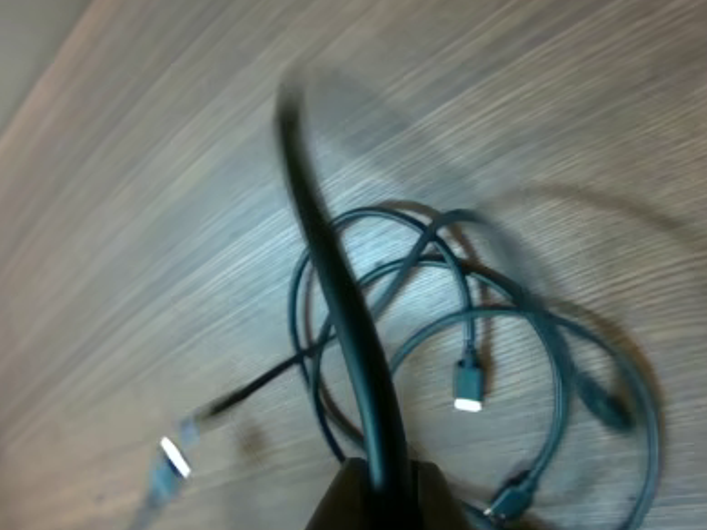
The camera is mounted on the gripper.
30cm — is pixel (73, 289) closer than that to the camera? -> No.
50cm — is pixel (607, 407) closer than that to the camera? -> Yes.
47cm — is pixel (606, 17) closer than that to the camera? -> Yes.
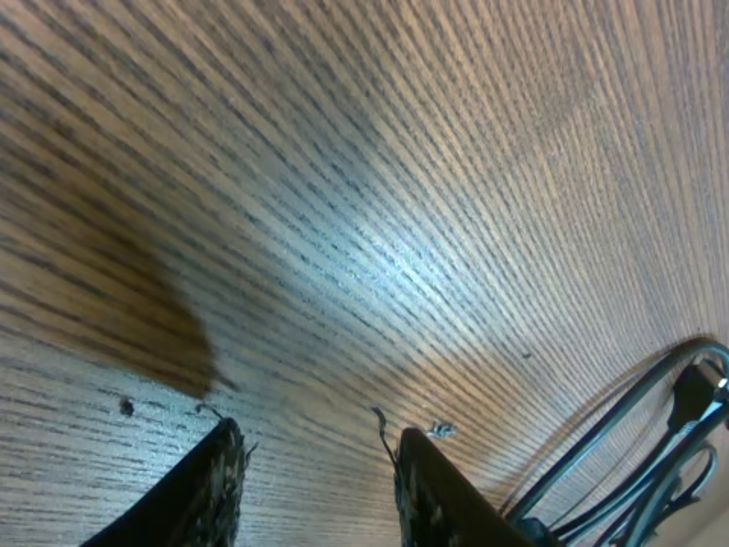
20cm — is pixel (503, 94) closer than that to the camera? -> Yes.
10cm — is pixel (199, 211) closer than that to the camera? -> Yes.
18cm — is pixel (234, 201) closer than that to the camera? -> Yes.
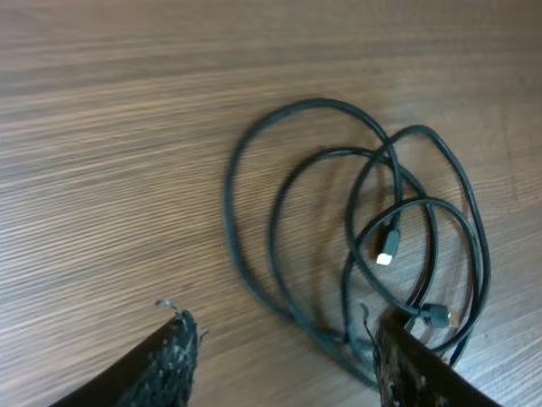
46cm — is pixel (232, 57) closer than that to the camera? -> Yes.
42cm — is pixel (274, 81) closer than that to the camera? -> Yes.
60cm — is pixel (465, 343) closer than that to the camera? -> Yes.
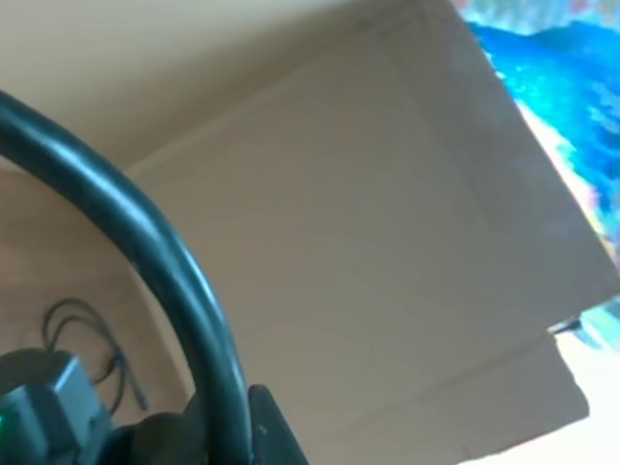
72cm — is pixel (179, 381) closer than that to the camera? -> No.
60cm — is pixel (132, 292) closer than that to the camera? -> No.
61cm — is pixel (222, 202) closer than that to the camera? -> No.
